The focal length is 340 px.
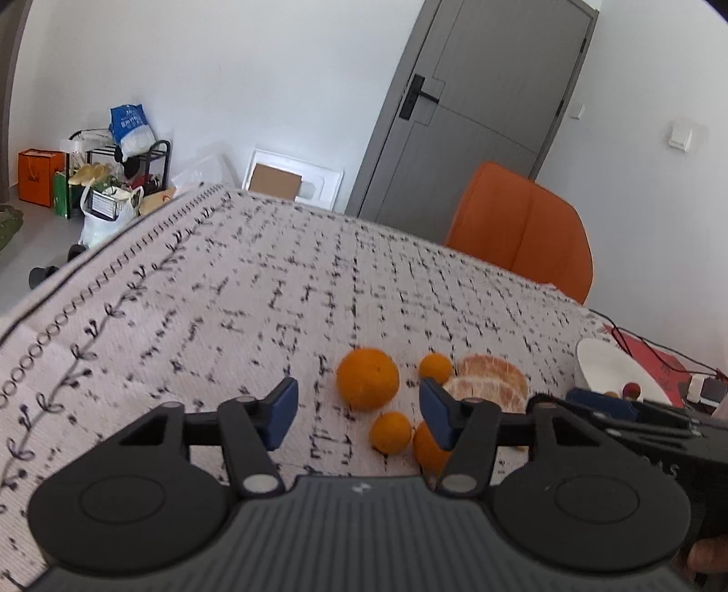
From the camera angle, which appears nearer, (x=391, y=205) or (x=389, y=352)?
(x=389, y=352)

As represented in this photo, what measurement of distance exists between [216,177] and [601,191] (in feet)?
5.445

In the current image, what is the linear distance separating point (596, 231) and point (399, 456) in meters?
1.327

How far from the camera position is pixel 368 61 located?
4.165 feet

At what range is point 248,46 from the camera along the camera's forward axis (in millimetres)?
1195

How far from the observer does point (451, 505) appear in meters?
0.053

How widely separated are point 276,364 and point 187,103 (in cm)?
174.0

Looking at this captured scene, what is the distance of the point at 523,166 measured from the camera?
1.534 meters

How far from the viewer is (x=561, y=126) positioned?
136.5cm

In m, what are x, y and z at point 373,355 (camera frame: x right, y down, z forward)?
(0.007, 0.031, 0.201)

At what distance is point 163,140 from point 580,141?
2.021 meters

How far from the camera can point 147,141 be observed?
51.30 inches

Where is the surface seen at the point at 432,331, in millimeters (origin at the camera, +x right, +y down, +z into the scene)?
(62, 24, 296)

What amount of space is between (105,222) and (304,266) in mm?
1421

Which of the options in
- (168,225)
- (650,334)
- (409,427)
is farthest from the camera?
(650,334)

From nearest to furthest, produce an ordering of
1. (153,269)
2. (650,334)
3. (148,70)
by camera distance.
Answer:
(153,269), (650,334), (148,70)

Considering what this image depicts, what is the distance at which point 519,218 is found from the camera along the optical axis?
2.501 feet

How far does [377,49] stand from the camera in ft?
4.051

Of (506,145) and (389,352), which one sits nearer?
(389,352)

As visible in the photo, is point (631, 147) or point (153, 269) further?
point (631, 147)

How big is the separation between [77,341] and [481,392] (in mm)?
279

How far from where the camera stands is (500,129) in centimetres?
143.1

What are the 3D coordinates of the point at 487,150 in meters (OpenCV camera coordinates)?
(0.633, -0.771, 1.497)
